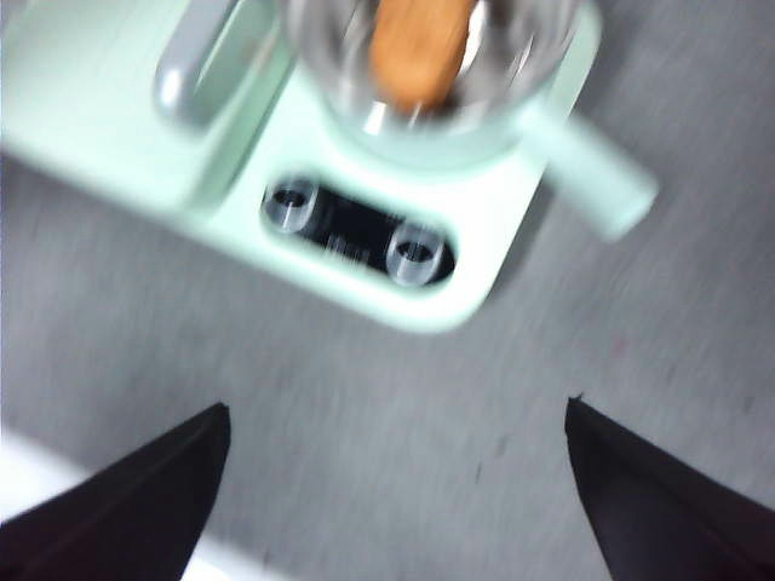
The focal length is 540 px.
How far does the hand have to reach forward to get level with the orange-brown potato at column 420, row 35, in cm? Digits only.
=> 20.9
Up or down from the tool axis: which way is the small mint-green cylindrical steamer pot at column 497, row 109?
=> up
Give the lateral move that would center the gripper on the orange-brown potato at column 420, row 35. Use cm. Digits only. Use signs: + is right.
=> 1.2
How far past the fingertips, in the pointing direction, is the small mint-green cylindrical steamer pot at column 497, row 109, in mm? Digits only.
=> 180
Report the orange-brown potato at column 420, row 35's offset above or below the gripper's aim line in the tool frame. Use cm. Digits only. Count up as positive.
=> 9.2
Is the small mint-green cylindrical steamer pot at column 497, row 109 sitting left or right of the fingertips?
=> right
